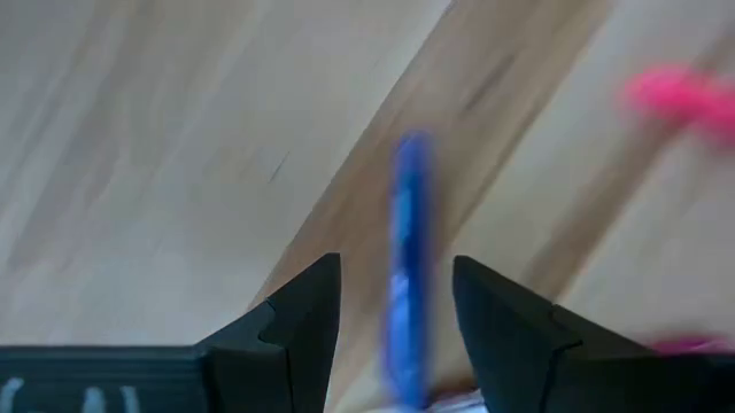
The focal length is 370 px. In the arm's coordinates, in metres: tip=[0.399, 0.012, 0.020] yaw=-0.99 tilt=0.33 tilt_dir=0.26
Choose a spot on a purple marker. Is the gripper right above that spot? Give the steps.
Purple marker: at (408, 252)
Going straight down, the gripper lands at: (399, 269)
Offset right in the picture ≈ 0.002 m
Offset up in the picture ≈ 0.006 m
Picture right, in the arm's axes = (cos(yaw), sin(yaw)) = (cos(-0.99), sin(-0.99)) = (0.549, -0.836)
Picture up, in the arm's axes = (-sin(yaw), cos(yaw)) = (0.836, 0.549)
Move = offset right × picture right + offset up × picture up = 0.002 × (0.549, -0.836) + 0.006 × (0.836, 0.549) = (0.006, 0.002) m
Target = tip + move = (0.399, 0.012) + (0.006, 0.002) = (0.405, 0.014) m
Distance to move = √(0.006² + 0.002²) = 0.006 m
Lined up (within 0.02 m)? 0.006 < 0.02, so yes
